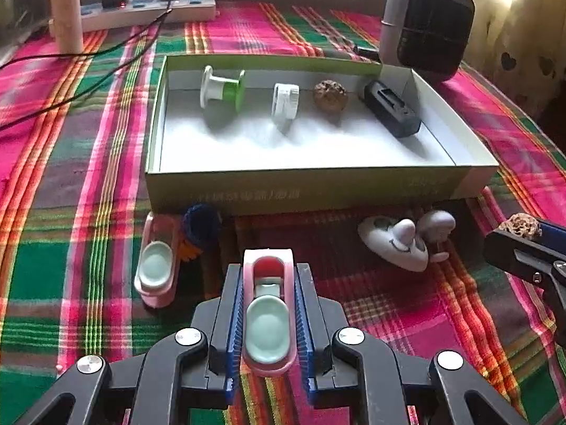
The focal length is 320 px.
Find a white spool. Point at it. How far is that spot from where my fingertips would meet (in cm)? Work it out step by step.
Where the fingertips would meet: at (266, 275), depth ≈ 13.1 cm
White spool: at (286, 100), depth ≈ 23.7 cm
Forward = object depth − fingertip depth = 23.7 − 13.1 = 10.6 cm
Right of the fingertips ≈ 1.5 cm
Down from the fingertips ≈ -10.3 cm
Straight-line distance = √(forward² + right² + down²) = √(10.6² + 1.5² + (-10.3)²) = 14.9 cm
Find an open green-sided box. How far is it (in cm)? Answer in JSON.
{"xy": [310, 181], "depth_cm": 17.1}
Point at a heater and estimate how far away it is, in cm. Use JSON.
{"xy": [428, 23], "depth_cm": 30.9}
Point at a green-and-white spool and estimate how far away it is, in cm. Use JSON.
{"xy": [222, 88], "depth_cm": 23.7}
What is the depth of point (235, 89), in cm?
23.8
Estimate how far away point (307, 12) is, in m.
0.512
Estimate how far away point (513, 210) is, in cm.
22.1
